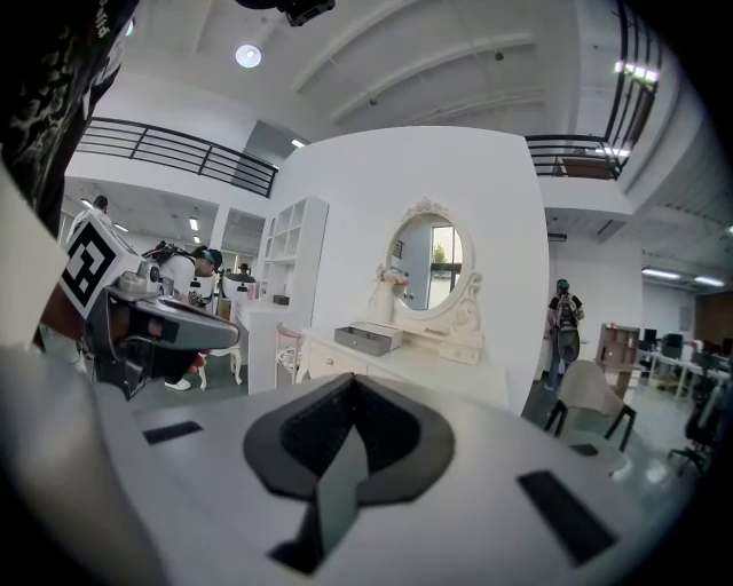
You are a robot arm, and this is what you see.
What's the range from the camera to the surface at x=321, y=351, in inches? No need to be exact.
32 inches
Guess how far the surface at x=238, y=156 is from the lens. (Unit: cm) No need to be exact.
266 centimetres
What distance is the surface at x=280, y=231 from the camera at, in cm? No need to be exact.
184 centimetres
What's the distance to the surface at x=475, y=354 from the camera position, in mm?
616 millimetres
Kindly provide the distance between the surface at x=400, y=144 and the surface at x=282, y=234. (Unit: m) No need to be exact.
1.44 metres
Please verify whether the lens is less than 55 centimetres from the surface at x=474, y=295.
no
